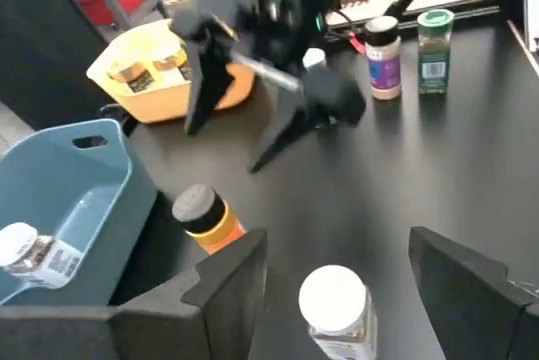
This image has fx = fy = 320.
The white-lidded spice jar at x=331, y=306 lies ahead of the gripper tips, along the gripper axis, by three inches.
